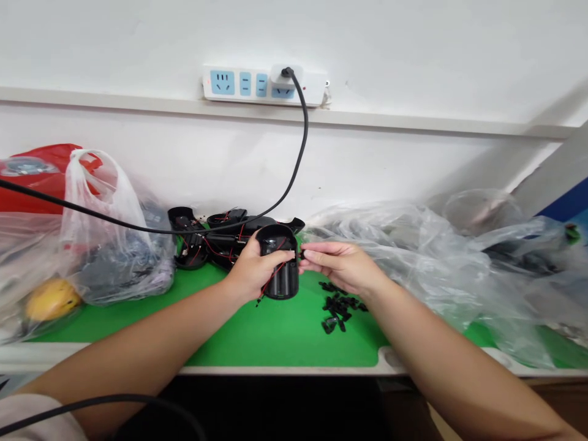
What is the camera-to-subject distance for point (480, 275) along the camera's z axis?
0.955 ft

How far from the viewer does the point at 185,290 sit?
33.1cm

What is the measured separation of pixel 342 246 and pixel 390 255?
3.19 inches

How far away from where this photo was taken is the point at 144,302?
0.30 metres

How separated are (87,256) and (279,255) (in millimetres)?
271

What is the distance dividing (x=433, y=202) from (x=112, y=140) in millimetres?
739

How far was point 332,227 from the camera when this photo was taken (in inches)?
19.70

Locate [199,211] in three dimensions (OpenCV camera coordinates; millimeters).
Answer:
(-256, -33, 494)

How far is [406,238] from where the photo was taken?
0.48m

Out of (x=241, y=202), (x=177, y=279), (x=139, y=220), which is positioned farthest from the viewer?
(x=241, y=202)

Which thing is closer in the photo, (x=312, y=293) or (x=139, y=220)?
(x=139, y=220)

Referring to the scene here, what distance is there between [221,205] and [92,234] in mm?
279

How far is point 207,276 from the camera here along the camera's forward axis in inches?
14.32

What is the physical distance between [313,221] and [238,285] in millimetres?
325

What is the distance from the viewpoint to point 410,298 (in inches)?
10.74

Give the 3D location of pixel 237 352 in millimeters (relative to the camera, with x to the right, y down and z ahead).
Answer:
(-82, 251, 270)

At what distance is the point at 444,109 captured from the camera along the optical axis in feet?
1.22

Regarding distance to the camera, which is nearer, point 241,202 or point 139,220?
point 139,220

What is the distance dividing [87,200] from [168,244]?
152 mm

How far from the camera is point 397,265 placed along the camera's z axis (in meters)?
0.32

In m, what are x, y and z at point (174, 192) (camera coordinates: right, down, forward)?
(-0.297, -0.093, 0.449)

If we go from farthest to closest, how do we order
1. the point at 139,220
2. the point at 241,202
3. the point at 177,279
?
1. the point at 241,202
2. the point at 177,279
3. the point at 139,220

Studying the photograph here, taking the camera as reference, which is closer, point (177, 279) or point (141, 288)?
point (141, 288)
